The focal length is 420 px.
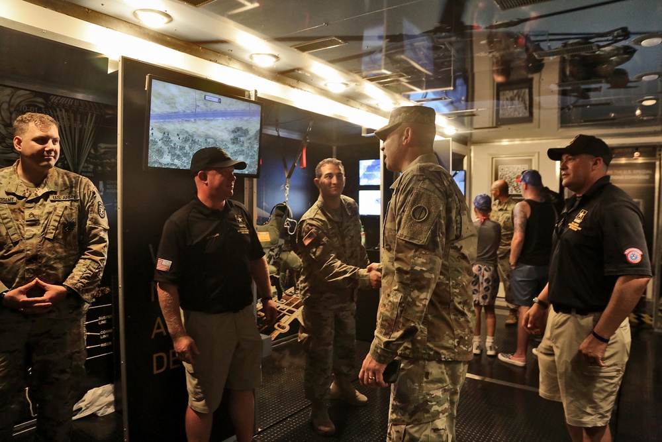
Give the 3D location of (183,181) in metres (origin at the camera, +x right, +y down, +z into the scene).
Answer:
(-0.90, -0.24, 2.55)

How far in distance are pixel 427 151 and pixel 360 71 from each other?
86.7 inches

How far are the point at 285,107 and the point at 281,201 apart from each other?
1184 mm

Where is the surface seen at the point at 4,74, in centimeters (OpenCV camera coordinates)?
(-198, -89, 253)

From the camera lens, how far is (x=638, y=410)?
341cm

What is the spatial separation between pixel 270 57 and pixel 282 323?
9.57 feet

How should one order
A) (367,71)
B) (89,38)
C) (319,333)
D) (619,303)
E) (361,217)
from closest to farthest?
(619,303)
(89,38)
(319,333)
(367,71)
(361,217)

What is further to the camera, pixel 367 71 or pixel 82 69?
pixel 367 71

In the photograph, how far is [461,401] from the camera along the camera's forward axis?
3.49 m

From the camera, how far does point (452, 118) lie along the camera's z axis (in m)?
5.86

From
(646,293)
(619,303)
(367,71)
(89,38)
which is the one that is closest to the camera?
(619,303)

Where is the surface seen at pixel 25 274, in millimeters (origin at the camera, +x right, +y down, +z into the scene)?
(-1550, 272, 2119)

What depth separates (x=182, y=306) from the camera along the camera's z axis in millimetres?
2342

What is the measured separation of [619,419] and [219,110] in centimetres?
375

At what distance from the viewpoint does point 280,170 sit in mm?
4887

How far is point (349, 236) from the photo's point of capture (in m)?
3.36

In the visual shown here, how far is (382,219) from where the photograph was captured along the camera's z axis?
4.71 meters

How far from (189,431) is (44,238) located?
4.29 ft

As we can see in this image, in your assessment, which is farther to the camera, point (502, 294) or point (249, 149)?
point (502, 294)

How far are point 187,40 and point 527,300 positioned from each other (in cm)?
385

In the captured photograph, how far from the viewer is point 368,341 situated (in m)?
4.89

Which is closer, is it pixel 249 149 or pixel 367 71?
pixel 249 149

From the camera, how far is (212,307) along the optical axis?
2.31 metres
